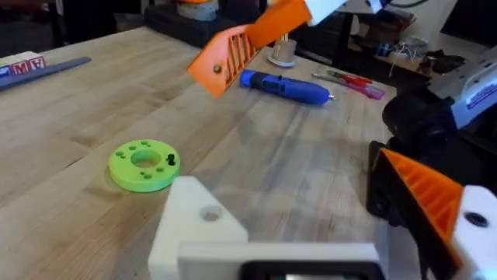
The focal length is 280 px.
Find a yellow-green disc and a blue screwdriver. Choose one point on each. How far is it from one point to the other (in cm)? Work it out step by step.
Yellow-green disc: pixel (144, 162), depth ≈ 39.6 cm
Blue screwdriver: pixel (304, 92), depth ≈ 63.3 cm
Difference across the image ≈ 30.8 cm
Depth difference = 63.3 - 39.6 = 23.7 cm
Total distance = sqrt(difference across the image^2 + depth difference^2) = sqrt(30.8^2 + 23.7^2) = 38.9 cm
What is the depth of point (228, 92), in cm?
62.8
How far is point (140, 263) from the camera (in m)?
0.284
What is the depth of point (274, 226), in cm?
35.4
